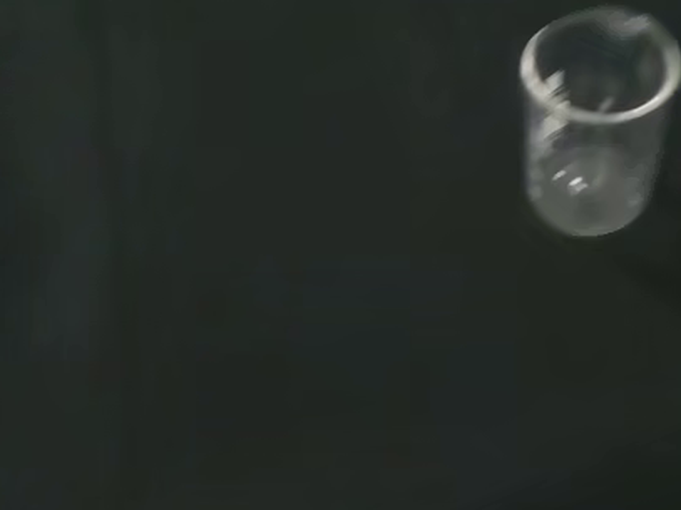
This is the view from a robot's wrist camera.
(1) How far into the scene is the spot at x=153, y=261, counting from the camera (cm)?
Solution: ~42 centimetres
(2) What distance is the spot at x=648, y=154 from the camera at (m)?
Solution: ~0.38 metres
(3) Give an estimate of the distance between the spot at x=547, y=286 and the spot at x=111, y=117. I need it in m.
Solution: ~0.21 metres
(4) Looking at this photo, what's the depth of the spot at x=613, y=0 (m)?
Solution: ~0.47 metres
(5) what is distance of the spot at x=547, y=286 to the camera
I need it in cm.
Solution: ~39 centimetres
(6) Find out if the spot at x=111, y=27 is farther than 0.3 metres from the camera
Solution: yep
